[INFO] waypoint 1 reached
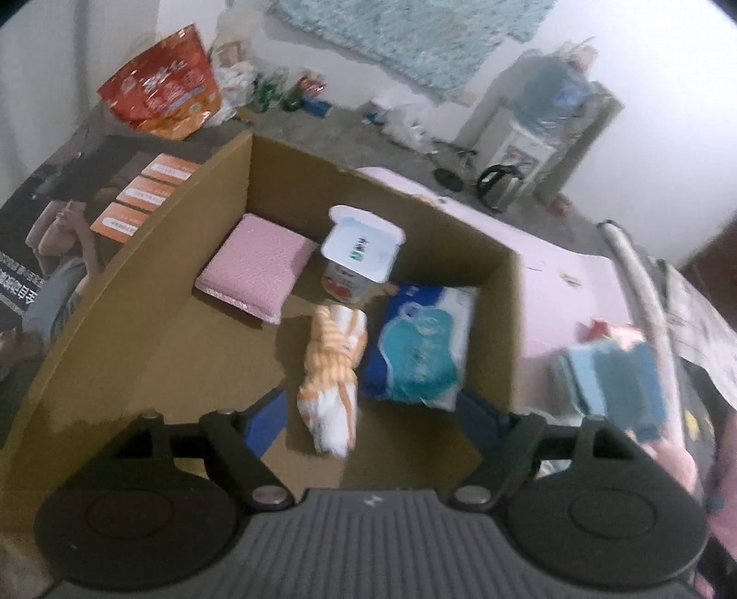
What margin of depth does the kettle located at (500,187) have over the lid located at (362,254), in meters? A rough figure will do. 1.04m
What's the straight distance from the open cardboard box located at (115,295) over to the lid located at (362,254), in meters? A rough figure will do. 0.21m
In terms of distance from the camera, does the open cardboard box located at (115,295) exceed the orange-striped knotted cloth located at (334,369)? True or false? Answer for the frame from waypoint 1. false
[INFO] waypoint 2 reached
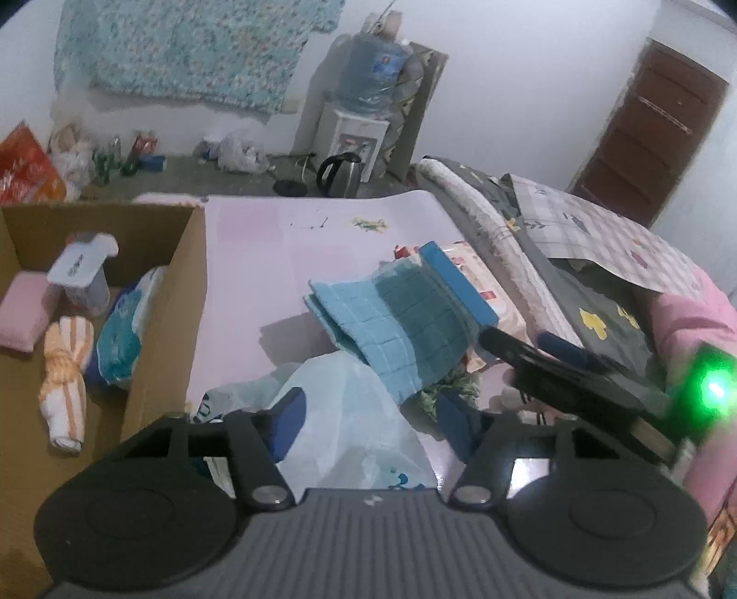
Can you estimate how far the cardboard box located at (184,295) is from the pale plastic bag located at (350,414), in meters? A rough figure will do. 0.16m
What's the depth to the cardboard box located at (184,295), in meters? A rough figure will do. 0.25m
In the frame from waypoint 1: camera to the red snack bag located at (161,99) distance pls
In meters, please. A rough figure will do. 0.85m
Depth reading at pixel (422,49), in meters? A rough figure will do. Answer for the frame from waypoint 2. 1.24m
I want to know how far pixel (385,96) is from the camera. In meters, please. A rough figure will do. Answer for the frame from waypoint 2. 1.35m
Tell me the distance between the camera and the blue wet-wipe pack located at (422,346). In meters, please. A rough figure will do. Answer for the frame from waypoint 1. 0.29m
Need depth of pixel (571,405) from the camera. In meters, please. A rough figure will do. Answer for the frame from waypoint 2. 0.21m
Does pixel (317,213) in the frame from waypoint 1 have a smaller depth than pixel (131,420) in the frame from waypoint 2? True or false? false
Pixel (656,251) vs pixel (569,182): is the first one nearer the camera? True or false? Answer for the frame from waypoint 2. true
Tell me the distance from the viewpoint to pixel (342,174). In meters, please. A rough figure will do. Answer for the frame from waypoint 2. 1.40m
